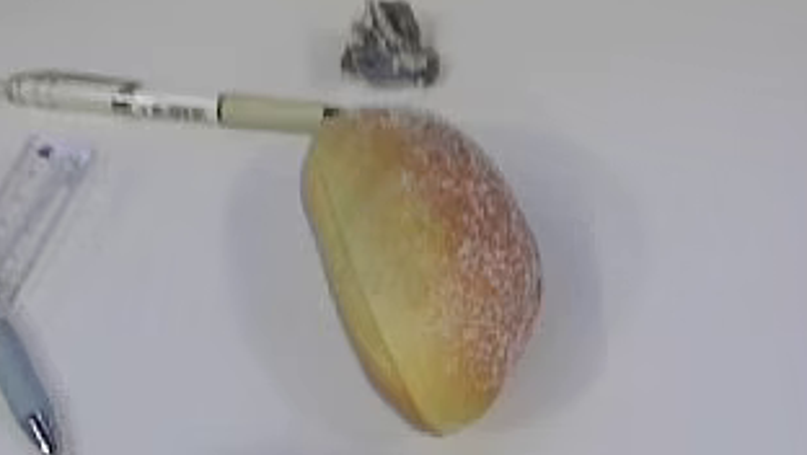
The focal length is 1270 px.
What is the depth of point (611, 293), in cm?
40.8
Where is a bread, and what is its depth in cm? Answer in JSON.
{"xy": [428, 249], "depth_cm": 35.4}
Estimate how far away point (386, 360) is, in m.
0.35
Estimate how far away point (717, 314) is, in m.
0.40
